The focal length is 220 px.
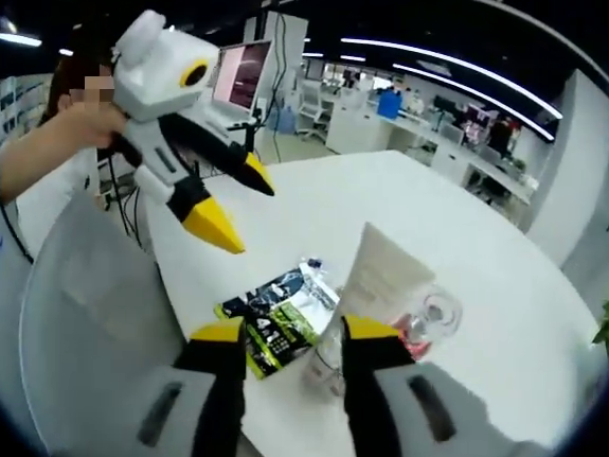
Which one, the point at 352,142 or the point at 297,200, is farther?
the point at 352,142

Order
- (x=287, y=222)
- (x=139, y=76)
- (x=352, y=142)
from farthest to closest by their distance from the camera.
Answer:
1. (x=352, y=142)
2. (x=287, y=222)
3. (x=139, y=76)

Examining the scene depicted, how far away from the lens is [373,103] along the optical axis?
310.9 centimetres

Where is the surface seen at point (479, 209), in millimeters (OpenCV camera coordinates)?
(730, -70, 715)

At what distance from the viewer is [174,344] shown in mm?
216

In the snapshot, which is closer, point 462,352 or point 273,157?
point 462,352

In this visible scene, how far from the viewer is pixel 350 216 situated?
0.49 metres

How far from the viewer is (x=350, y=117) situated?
260.7 centimetres

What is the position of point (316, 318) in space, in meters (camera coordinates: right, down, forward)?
(0.016, 0.121, 0.281)

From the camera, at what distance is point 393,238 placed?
0.46 m

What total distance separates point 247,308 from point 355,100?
2.98m

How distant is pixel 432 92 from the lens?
3.58 meters

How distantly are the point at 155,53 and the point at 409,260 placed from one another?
216mm

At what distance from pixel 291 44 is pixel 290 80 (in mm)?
947

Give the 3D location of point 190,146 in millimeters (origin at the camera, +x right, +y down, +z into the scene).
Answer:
(-111, -79, 186)

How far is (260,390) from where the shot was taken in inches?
7.64

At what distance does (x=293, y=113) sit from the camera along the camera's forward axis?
3125 millimetres

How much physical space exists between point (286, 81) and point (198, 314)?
401.7cm

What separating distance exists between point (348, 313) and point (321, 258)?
0.677 feet

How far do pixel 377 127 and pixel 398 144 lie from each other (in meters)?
0.63

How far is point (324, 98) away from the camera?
2873mm

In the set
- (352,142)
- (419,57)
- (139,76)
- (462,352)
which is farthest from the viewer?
(419,57)

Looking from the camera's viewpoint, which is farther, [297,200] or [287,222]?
[297,200]
